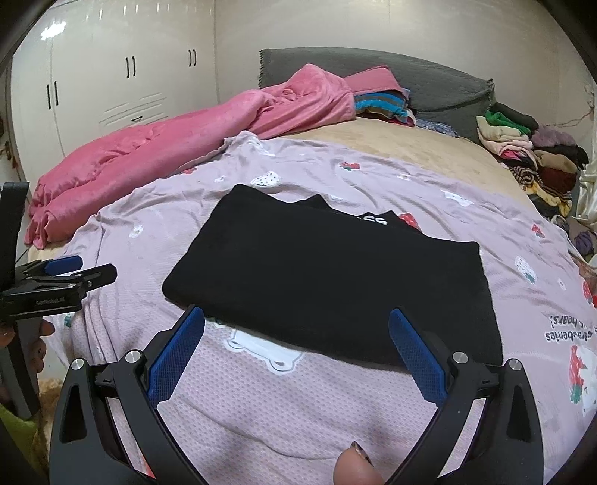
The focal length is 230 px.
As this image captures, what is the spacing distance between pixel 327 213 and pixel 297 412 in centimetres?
28.0

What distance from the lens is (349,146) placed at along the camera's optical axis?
777 millimetres

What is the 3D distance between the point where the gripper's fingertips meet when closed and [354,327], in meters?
0.108

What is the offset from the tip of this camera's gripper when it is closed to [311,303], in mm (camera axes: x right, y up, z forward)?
(14, -24, 104)

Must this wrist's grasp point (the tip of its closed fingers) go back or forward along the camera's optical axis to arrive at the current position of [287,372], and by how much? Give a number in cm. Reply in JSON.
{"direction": "forward", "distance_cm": 5.5}

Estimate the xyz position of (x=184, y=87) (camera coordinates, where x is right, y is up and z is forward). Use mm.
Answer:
(-1206, 1686, 1809)

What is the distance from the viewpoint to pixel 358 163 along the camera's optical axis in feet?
1.945

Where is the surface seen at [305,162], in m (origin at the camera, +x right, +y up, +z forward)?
(0.020, 0.203, 0.539)

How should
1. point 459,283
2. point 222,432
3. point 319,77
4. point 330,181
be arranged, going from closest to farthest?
point 222,432 < point 459,283 < point 330,181 < point 319,77

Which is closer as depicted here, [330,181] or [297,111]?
[330,181]

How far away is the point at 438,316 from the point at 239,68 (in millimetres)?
2837

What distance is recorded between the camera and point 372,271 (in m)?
0.266

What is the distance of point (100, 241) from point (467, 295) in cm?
62.7

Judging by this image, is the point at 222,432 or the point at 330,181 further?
the point at 330,181

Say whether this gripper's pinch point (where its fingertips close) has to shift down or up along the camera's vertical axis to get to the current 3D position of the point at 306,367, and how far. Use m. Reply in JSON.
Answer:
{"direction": "down", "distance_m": 0.078}

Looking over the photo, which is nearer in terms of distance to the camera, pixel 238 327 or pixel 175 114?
pixel 238 327

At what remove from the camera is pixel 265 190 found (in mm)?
426

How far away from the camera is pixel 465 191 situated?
1.578 ft

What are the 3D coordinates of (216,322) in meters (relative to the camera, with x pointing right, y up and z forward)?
(-0.088, -0.086, 0.232)

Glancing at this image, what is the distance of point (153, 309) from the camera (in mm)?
230

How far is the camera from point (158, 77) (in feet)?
4.753

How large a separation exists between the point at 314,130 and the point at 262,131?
29.7 centimetres

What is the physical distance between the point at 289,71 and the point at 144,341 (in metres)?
2.243

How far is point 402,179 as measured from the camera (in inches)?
20.46

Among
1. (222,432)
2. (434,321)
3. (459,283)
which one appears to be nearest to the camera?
(222,432)

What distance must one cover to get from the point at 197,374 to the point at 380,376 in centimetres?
17.3

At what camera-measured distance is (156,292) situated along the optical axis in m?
0.252
